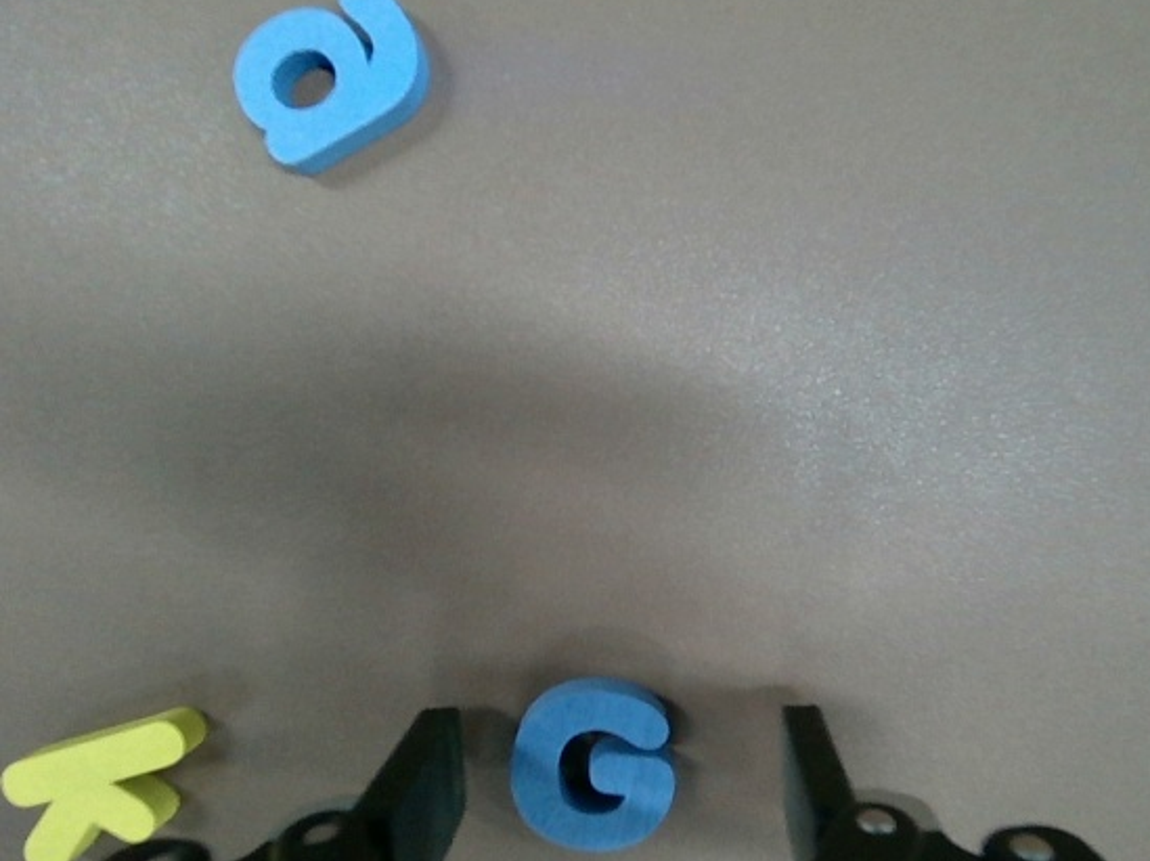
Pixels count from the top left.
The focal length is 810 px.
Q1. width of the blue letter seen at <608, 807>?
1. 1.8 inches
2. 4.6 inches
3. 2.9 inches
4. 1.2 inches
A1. 4. 1.2 inches

